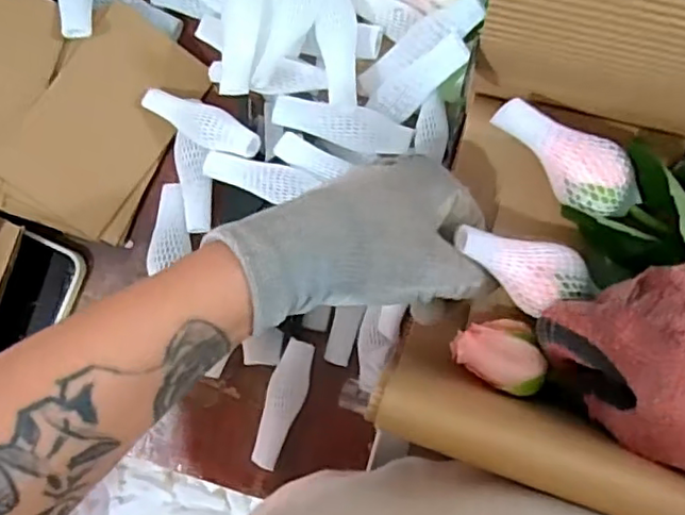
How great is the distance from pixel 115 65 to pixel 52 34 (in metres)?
0.042

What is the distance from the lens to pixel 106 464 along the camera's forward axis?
281mm

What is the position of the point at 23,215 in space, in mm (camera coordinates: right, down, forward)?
(-211, -28, 445)

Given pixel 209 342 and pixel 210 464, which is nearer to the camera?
pixel 209 342

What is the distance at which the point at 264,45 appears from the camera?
1.334 feet

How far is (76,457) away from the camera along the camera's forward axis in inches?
10.41

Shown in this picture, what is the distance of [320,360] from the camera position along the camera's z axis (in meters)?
0.439

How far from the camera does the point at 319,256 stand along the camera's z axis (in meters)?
0.278

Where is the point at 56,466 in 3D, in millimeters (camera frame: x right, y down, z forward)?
(-110, 81, 259)

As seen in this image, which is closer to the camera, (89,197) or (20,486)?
(20,486)

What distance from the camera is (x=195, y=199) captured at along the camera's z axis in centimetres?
44.3

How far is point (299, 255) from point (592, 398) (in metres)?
0.145

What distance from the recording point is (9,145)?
0.438 m

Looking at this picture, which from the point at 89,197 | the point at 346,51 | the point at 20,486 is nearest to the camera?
the point at 20,486

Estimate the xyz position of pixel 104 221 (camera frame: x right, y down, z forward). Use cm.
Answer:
(-16.2, -2.4, 45.7)

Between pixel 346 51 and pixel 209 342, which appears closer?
pixel 209 342

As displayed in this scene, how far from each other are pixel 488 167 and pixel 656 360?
13.8cm

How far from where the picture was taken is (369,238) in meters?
0.288

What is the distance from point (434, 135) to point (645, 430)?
8.80 inches

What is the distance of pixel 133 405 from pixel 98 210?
219 millimetres

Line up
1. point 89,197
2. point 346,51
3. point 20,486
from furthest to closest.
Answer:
point 89,197 → point 346,51 → point 20,486

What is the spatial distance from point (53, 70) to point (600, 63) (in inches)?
13.50

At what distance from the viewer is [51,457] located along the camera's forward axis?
0.256 m
